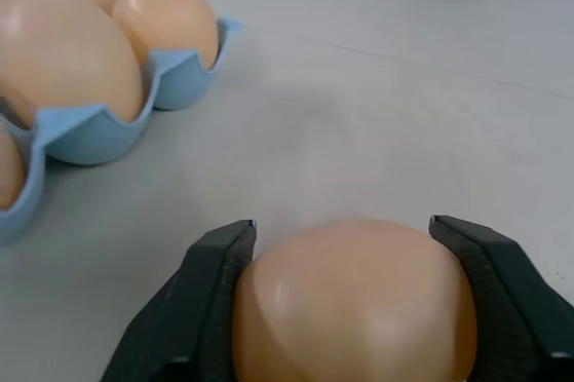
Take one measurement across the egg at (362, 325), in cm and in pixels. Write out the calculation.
True span ≈ 4.3 cm
Endpoints: (233, 325), (475, 325)
Span in pixels = 475 − 233 = 242 px
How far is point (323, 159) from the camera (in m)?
0.17
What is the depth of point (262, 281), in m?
0.07
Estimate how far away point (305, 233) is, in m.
0.08
